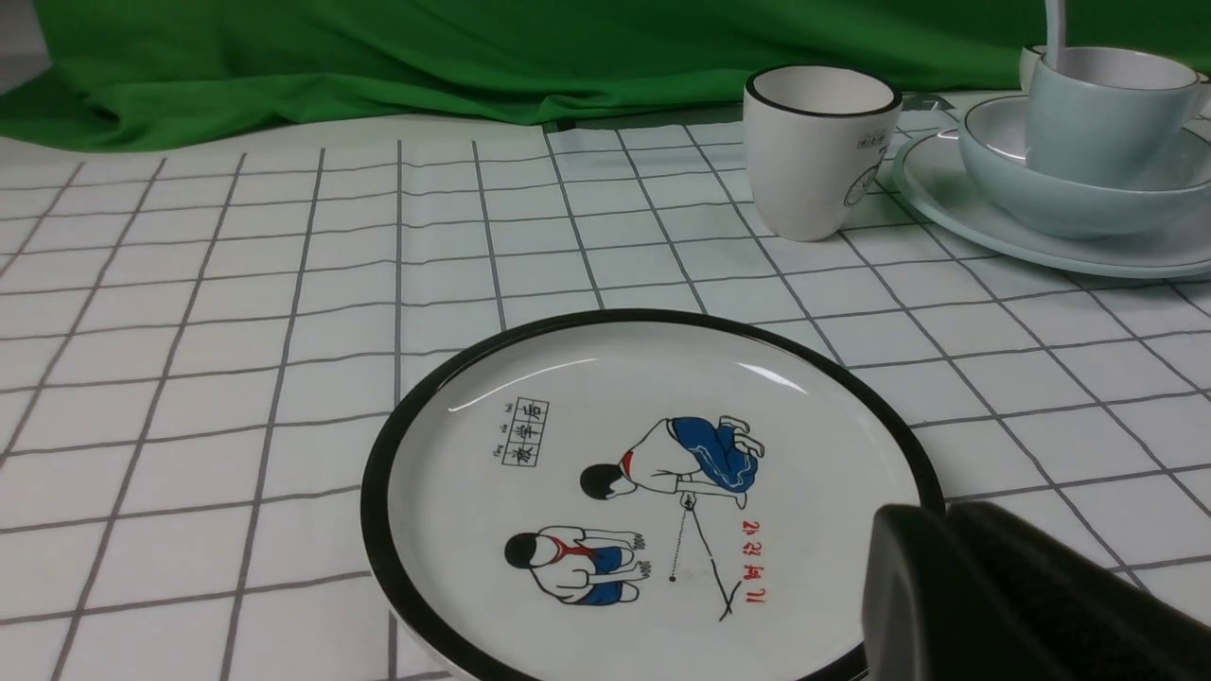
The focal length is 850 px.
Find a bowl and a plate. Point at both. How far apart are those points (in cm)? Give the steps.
Bowl: pixel (1065, 209), depth ≈ 42.2 cm
Plate: pixel (637, 466), depth ≈ 30.8 cm
Difference across the image ≈ 24.1 cm
Depth difference = 42.2 − 30.8 = 11.4 cm
Distance = √(difference across the image² + depth difference²) = √(24.1² + 11.4²) = 26.7 cm
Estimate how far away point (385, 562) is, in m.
0.25
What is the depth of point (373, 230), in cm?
45.7
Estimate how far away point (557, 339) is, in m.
0.35
